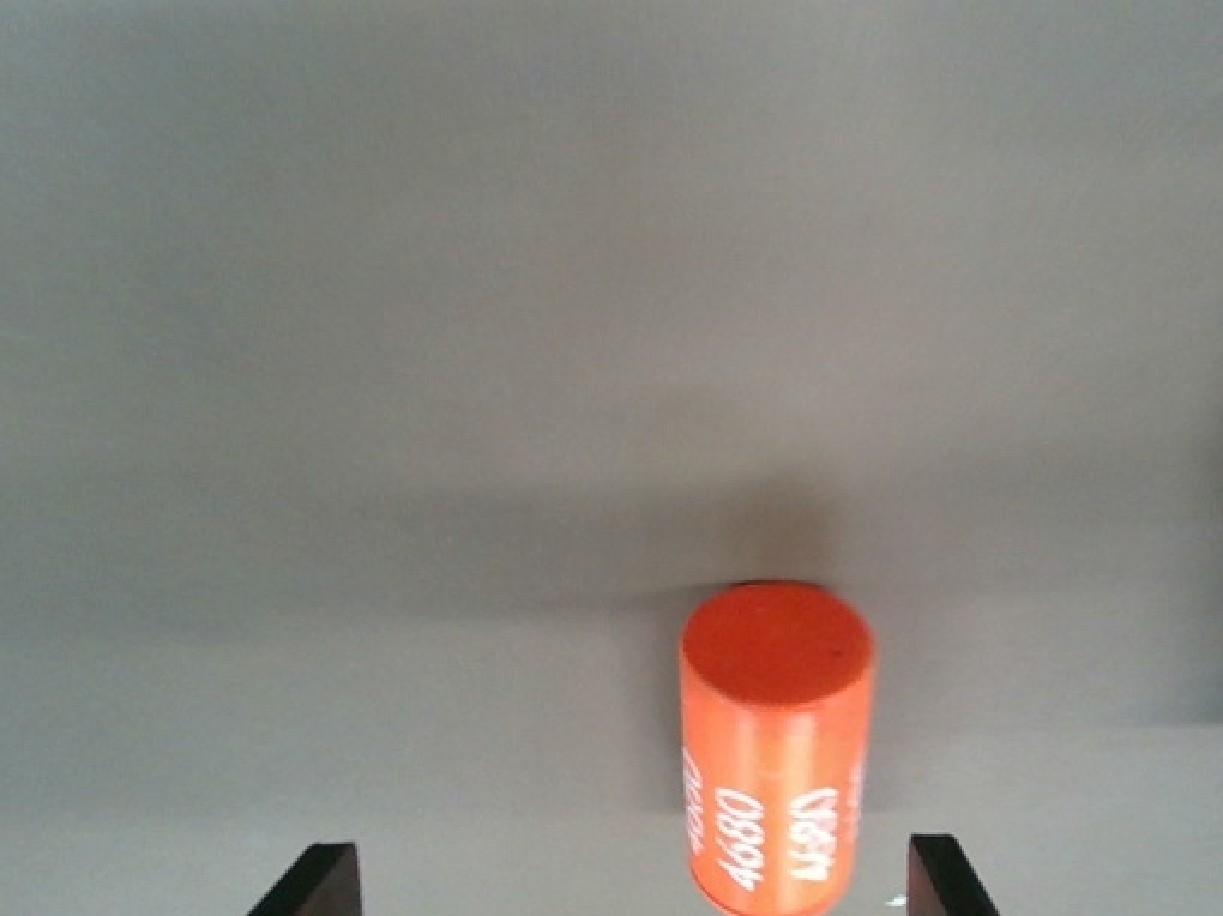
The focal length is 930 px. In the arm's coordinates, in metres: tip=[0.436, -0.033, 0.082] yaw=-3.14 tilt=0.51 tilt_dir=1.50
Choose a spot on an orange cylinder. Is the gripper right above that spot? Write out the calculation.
Orange cylinder: pixel (778, 655)
Where the gripper would land: (668, 560)
Error right in the image ≈ 0.027 m
Error up in the image ≈ -0.007 m
Image right, in the arm's axes = (cos(yaw), sin(yaw)) = (cos(-3.14), sin(-3.14)) = (-1.000, -0.002)
Image up, in the arm's axes = (-sin(yaw), cos(yaw)) = (0.002, -1.000)
Move = error right × image right + error up × image up = 0.027 × (-1.000, -0.002) + (-0.007) × (0.002, -1.000) = (-0.027, 0.007) m
Goal = tip + move = (0.436, -0.033) + (-0.027, 0.007) = (0.409, -0.026) m
Length of the move = √((-0.027)² + 0.007²) = 0.028 m
Lined up (within 0.02 m)? 0.028 ≥ 0.02, so no
